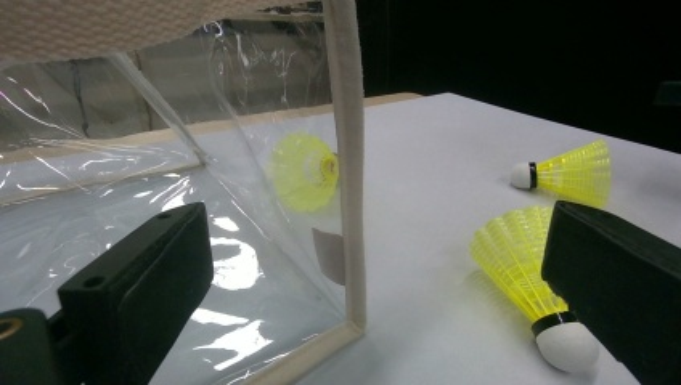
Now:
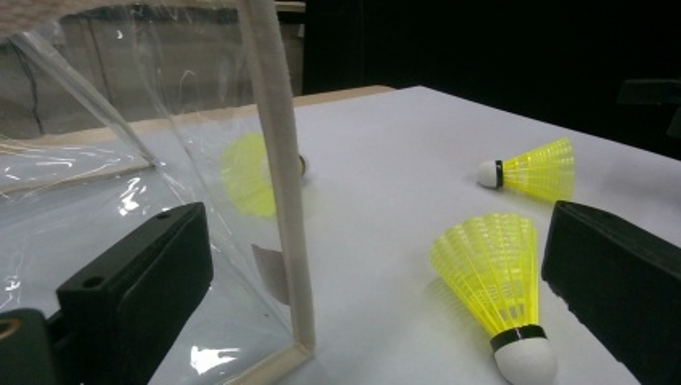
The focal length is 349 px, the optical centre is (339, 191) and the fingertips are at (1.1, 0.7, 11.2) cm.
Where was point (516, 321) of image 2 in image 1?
[557, 307]
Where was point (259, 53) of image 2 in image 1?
[339, 55]
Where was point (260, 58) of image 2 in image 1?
[340, 59]
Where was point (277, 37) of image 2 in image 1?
[356, 41]
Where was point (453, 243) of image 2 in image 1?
[494, 234]
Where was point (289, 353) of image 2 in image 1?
[342, 330]
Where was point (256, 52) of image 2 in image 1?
[336, 54]
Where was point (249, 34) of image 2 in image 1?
[332, 39]
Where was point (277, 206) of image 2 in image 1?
[341, 191]
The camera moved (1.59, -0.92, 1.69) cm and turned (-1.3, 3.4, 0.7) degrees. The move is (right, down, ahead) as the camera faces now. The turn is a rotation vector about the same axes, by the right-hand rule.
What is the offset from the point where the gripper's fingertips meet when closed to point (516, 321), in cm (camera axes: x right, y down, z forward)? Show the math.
Same point in image 1: (557, 307)
Lens distortion: small
Corrected for the turn = (557, 307) rotated by (1.3, -3.4, -0.7) degrees = (529, 292)
Parallax in y = 292 − 321 = -29 px
Pixels from centre = 292 − 191 = 101 px
Depth = (focal length × move down − pixels from centre × move ahead) / parallax = (349 × (-0.92) − 101 × 1.69) / (-29) = (-321.08 − 170.69) / (-29) = -491.77 / (-29) = 17.0 cm
Right of the camera = (x − centre x) × depth / focal length = (516 − 339) × 17.0 / 349 = 8.6 cm
Down from the camera = (y − centre y) × depth / focal length = (321 − 191) × 17.0 / 349 = 6.3 cm
Offset = (right, down, depth) − fingertips = (8.6, 6.3, 17.0) − (1.1, 0.7, 11.2) = (7.5, 5.6, 5.8) cm
Between the fingers? no
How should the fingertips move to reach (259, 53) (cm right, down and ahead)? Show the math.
Same point in image 1: (339, 55)
Lens distortion: small
Corrected for the turn = (339, 55) rotated by (1.3, -3.4, -0.7) degrees = (316, 46)
Parallax in x = 316 − 259 = 57 px
Pixels from centre = 316 − 339 = -23 px
Depth = (focal length × move right − pixels from centre × move ahead) / parallax = (349 × 1.59 − (-23) × 1.69) / 57 = (554.91 − (-38.87)) / 57 = 593.78 / 57 = 10.4 cm
Right of the camera = (x − centre x) × depth / focal length = (259 − 339) × 10.4 / 349 = -2.4 cm
Down from the camera = (y − centre y) × depth / focal length = (53 − 191) × 10.4 / 349 = -4.1 cm
Offset = (right, down, depth) − fingertips = (-2.4, -4.1, 10.4) − (1.1, 0.7, 11.2) = (-3.5, -4.8, -0.8) cm
Between the fingers? no
